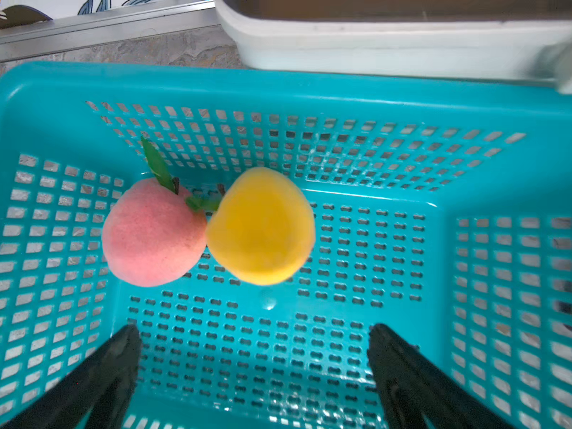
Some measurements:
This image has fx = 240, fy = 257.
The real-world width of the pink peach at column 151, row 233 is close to 0.065 meters.
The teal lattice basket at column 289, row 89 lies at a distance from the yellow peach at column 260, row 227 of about 0.070 meters.
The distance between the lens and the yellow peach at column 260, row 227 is 0.138 meters.
